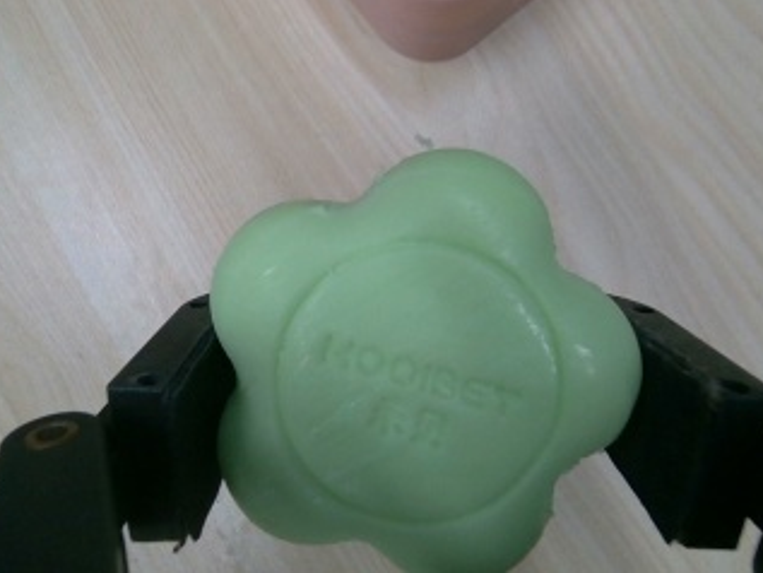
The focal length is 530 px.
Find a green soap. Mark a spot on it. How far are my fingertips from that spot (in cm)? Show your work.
Where the fingertips would meet: pixel (401, 314), depth ≈ 11.2 cm
Green soap: pixel (436, 359), depth ≈ 6.9 cm
Forward = object depth - fingertip depth = 6.9 - 11.2 = -4.3 cm
Right of the fingertips ≈ 0.1 cm
Down from the fingertips ≈ 0.3 cm
Total distance = √(forward² + right² + down²) = √((-4.3)² + 0.1² + 0.3²) = 4.3 cm
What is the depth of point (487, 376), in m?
0.069
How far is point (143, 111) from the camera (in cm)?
17.5
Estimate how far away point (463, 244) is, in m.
0.069
